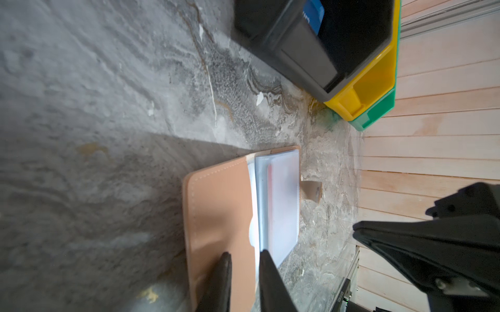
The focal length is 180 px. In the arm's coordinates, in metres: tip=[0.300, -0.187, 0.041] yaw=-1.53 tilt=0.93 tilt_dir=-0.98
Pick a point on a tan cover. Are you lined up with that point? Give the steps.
Tan cover: at (219, 206)
Going straight down, the gripper lands at: (207, 243)
Error right in the image ≈ -0.006 m (measured in the arm's xy plane; from this camera angle, the point appears right of the landing spot)
Error up in the image ≈ 0.027 m
Image right, in the arm's axes = (cos(yaw), sin(yaw)) = (cos(-1.53), sin(-1.53)) = (0.041, -0.999)
Image up, in the arm's axes = (-sin(yaw), cos(yaw)) = (0.999, 0.041)
Move = error right × image right + error up × image up = -0.006 × (0.041, -0.999) + 0.027 × (0.999, 0.041) = (0.027, 0.007) m
New position = tip + move = (0.300, -0.187) + (0.027, 0.007) = (0.327, -0.180) m
Length of the move = √(0.027² + 0.007²) = 0.028 m
Lined up (within 0.02 m)? 0.028 ≥ 0.02, so no
